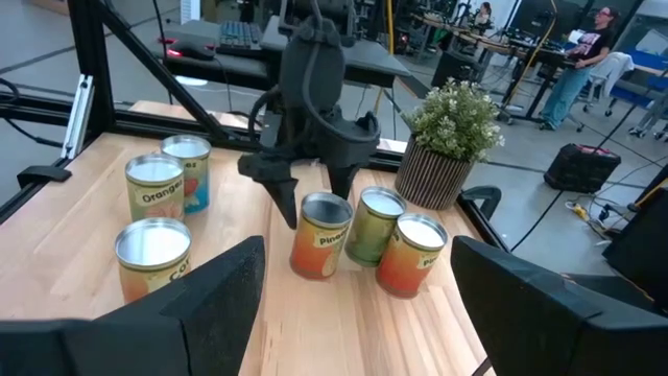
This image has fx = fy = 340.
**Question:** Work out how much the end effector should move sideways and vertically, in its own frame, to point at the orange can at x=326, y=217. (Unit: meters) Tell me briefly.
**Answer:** Move 0.018 m left and 0.122 m down.

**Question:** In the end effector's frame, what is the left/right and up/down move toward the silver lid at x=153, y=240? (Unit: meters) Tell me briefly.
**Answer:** Go 0.184 m left and 0.105 m down.

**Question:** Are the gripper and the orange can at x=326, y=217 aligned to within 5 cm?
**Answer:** No.

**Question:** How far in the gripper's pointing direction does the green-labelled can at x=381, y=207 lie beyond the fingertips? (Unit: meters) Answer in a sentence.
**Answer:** In the gripper's forward direction, the gap from the tips to the green-labelled can at x=381, y=207 measures 0.327 m.

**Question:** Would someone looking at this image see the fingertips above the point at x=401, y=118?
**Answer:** No.

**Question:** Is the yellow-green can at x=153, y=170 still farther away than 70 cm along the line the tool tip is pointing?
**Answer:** No.

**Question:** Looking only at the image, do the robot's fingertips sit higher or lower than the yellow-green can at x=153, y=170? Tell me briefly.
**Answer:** In the image, the robot's fingertips appear lower than the yellow-green can at x=153, y=170.

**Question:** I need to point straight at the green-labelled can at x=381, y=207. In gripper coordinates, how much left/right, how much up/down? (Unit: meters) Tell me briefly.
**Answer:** Go 0.056 m right and 0.129 m down.

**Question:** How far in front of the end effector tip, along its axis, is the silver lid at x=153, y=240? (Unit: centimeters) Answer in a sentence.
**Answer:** The remaining forward travel before the fingers are even with the silver lid at x=153, y=240 is 19.1 cm.

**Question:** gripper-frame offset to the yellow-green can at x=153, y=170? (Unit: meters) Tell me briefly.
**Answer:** You'd move 0.231 m left, 0.068 m down and 0.300 m forward.

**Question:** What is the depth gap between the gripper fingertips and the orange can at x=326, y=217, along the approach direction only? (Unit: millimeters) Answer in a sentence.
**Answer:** The forward distance from the fingertips along the tool axis to the orange can at x=326, y=217 is 279 mm.

